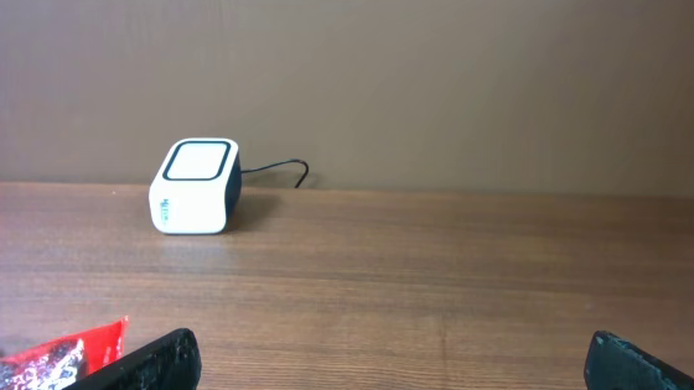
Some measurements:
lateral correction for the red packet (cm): 23.1 left
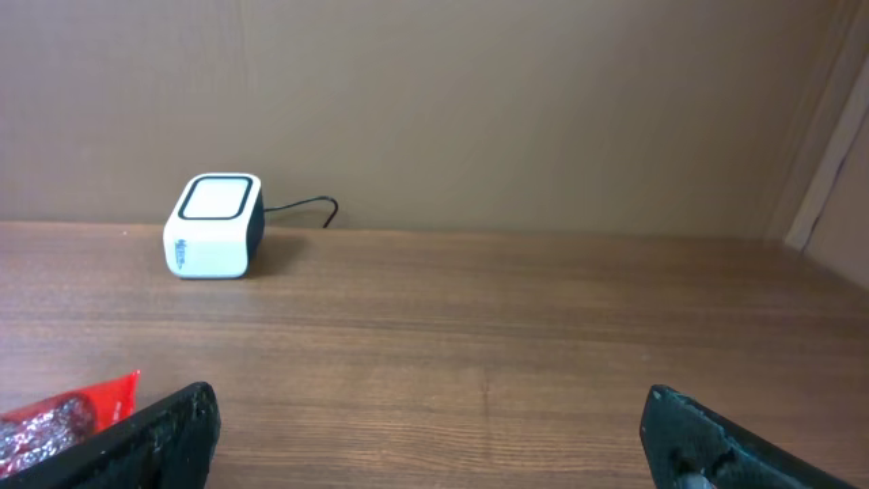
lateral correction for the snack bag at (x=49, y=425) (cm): 22.6 left
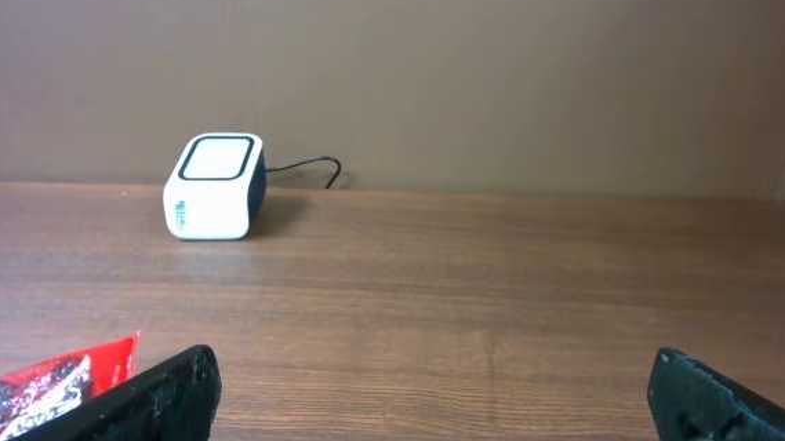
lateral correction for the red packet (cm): 22.6 left
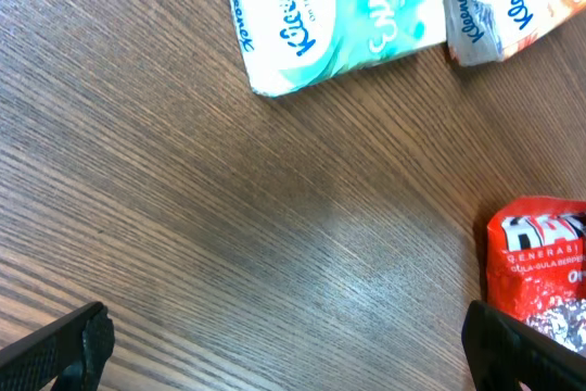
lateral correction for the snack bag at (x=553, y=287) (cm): 13.8 right
